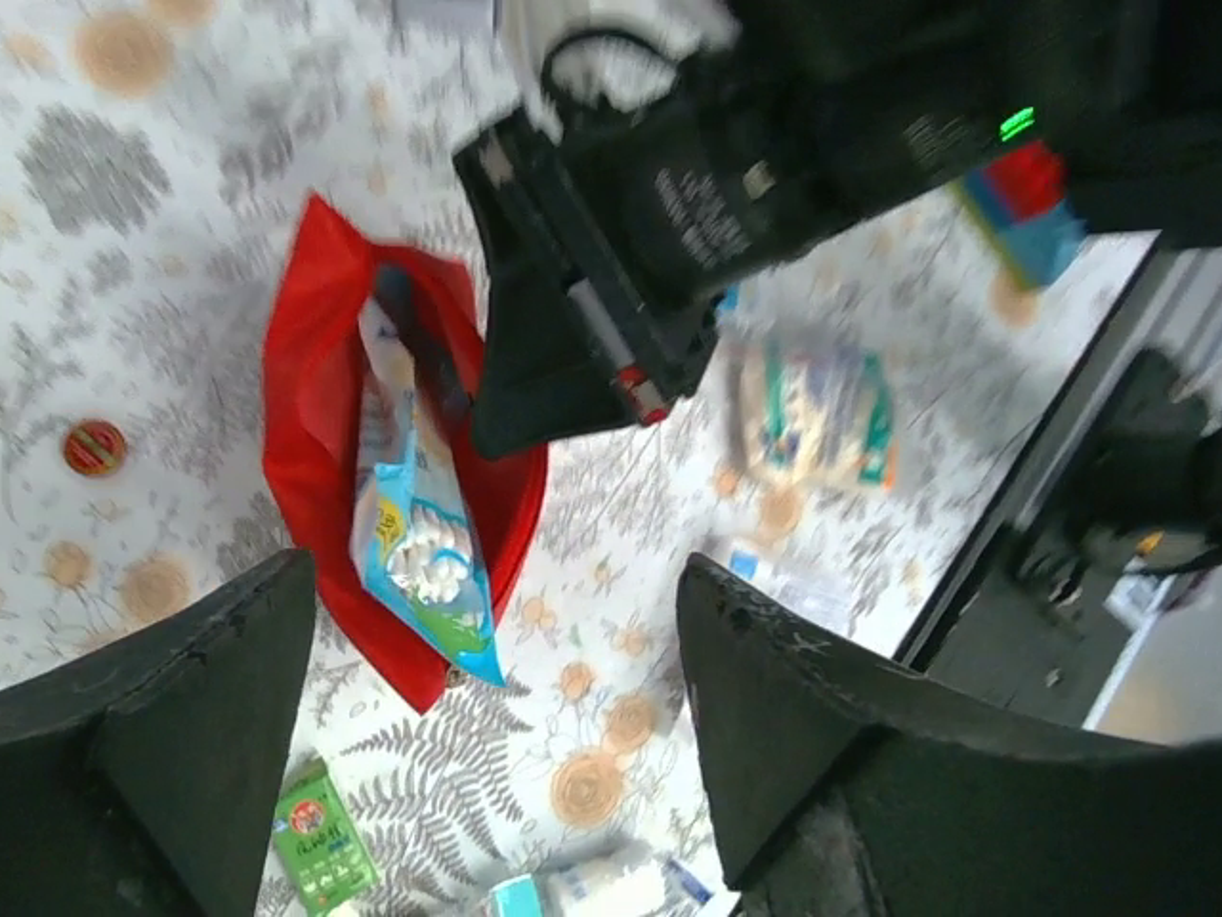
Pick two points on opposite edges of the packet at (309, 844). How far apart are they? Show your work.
Real size ≈ 3.4 cm
Opposite edges: (282, 859), (352, 823)
Apparent size = √((352 - 282)² + (859 - 823)²) = 79 px
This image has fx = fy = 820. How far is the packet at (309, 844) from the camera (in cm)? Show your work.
Depth = focal length · real size / apparent size = 820 · 3.4 / 79 = 35.3 cm
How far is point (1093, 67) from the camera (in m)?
0.17
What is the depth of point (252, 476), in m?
0.39
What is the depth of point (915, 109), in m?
0.19
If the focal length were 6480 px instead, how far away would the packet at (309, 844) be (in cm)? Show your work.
Depth = focal length · real size / apparent size = 6480 · 3.4 / 79 = 278.9 cm
